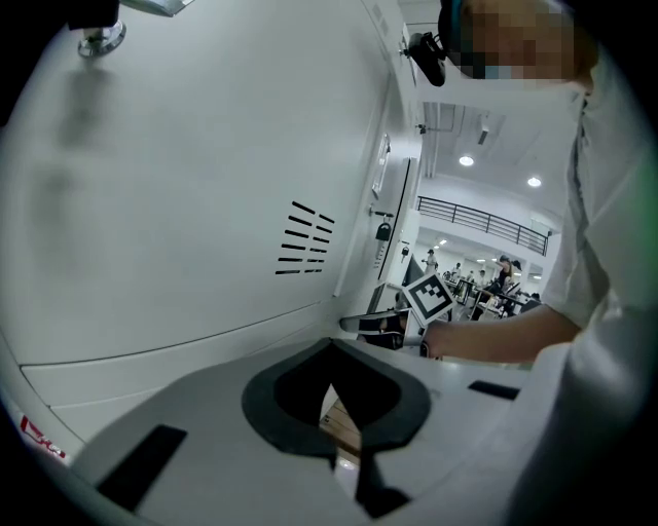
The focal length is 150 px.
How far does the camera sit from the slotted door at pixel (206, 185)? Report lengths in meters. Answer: 0.059 m
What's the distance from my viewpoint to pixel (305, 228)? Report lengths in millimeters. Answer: 131 mm
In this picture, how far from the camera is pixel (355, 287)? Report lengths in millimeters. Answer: 289 mm
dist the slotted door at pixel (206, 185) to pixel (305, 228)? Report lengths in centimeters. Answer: 8.3 cm
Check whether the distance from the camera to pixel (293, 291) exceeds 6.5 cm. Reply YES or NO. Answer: YES
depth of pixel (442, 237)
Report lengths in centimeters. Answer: 530.0 cm
